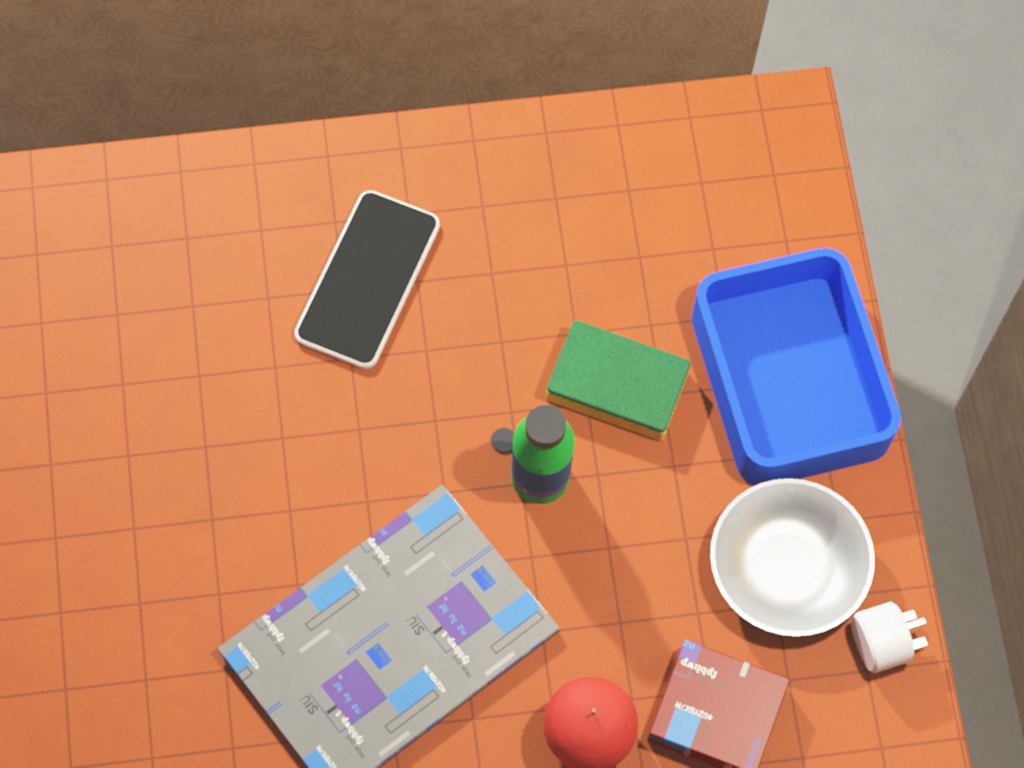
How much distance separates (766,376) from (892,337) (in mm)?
1043

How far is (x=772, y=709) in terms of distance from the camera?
1.81m

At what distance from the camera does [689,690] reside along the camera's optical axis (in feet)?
5.96

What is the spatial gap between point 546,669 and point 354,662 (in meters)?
0.14

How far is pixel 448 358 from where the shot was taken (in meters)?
1.94

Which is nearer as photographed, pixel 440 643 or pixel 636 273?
pixel 440 643

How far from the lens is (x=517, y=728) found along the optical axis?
1.83 m

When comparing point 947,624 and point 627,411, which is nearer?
point 627,411

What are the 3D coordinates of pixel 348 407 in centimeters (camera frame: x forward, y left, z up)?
(191.9, 12.7, -1.8)

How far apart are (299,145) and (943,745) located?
69.8 cm

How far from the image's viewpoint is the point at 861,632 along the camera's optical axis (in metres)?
1.83

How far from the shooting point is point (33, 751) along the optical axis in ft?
5.95

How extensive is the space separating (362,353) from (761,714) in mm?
418

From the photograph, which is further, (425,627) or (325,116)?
(325,116)

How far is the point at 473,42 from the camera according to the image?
2.33 metres

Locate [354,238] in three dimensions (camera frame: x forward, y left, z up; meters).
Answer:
(1.963, 0.126, 0.116)

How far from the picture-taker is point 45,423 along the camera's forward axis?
190.8 cm
